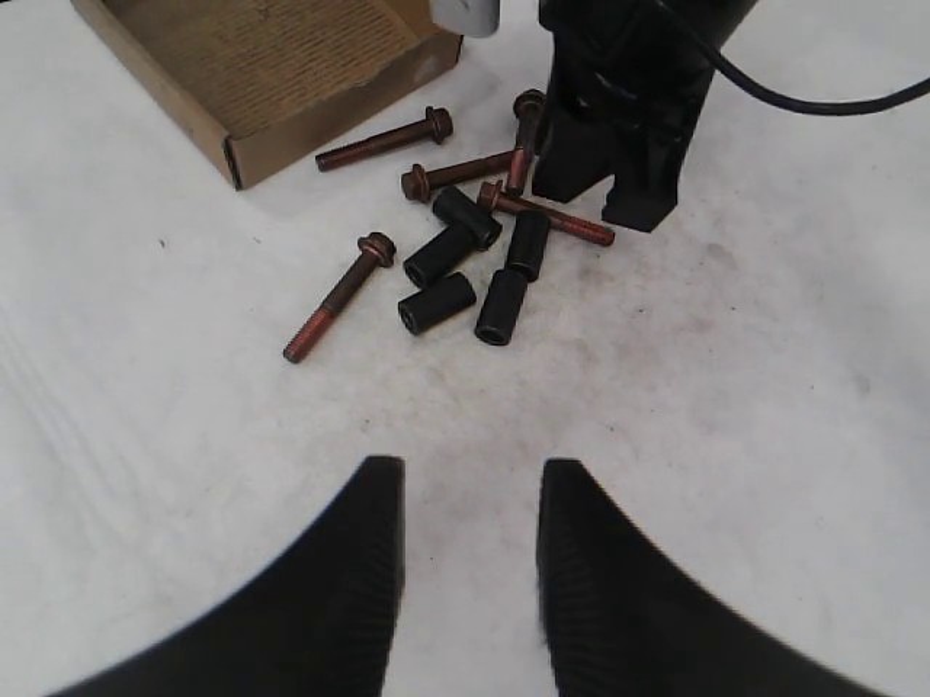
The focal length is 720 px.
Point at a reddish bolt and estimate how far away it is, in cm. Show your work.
Position in the image: (491, 199)
Edges: (481, 192), (614, 233)
Apparent span = √((614 − 481)² + (233 − 192)²) = 139 px
Real span ≈ 7.2 cm
Depth = focal length × real span ÷ apparent span = 720 × 7.2 ÷ 139 = 37.3 cm
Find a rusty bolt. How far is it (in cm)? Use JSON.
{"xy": [417, 185], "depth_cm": 35.7}
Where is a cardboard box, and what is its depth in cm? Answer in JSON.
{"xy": [263, 79], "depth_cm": 38.7}
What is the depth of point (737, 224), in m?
0.39
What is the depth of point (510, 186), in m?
0.37
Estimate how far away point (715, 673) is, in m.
0.06
